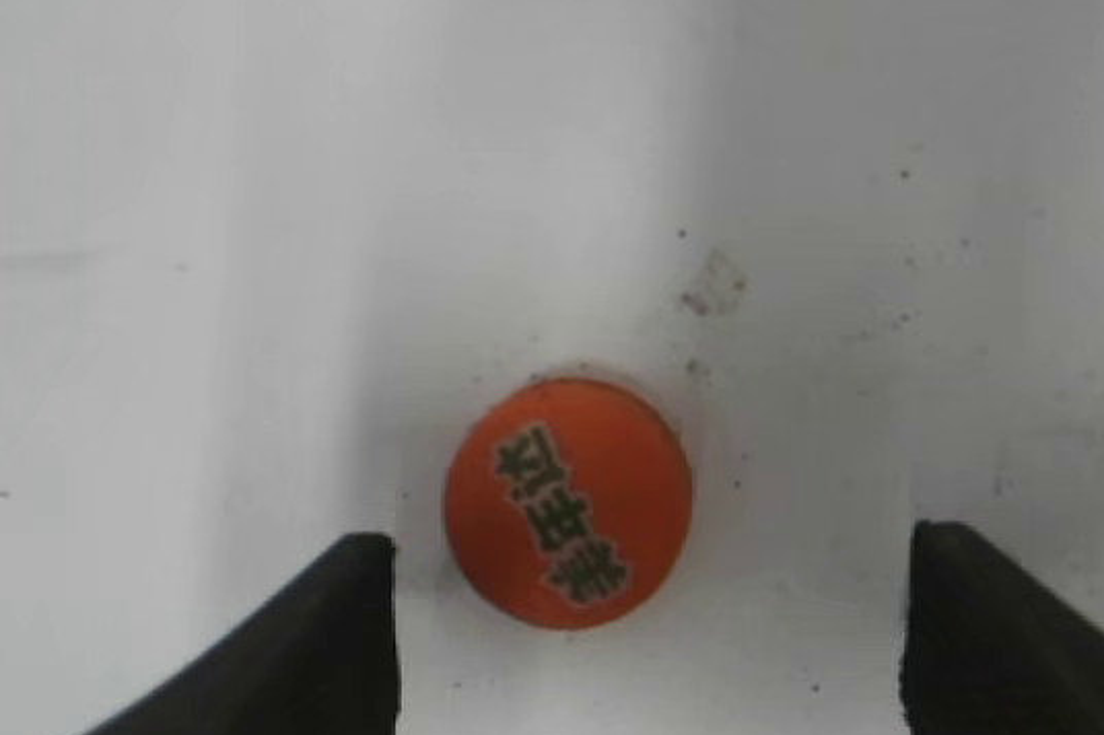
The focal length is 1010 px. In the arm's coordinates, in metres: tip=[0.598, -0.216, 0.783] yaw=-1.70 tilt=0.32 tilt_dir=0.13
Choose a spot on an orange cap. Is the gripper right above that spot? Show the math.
Orange cap: at (567, 501)
Where the gripper would land: (654, 609)
Error right in the image ~ -0.010 m
Error up in the image ~ 0.015 m
Image right, in the arm's axes = (cos(yaw), sin(yaw)) = (cos(-1.70), sin(-1.70)) = (-0.129, -0.992)
Image up, in the arm's axes = (-sin(yaw), cos(yaw)) = (0.992, -0.129)
Move = error right * image right + error up * image up = -0.010 * (-0.129, -0.992) + 0.015 * (0.992, -0.129) = (0.016, 0.008) m
Goal = tip + move = (0.598, -0.216) + (0.016, 0.008) = (0.614, -0.208) m
Length of the move = sqrt(0.016**2 + 0.008**2) = 0.018 m
Lined up (within 0.02 m)? 0.018 < 0.02, so yes
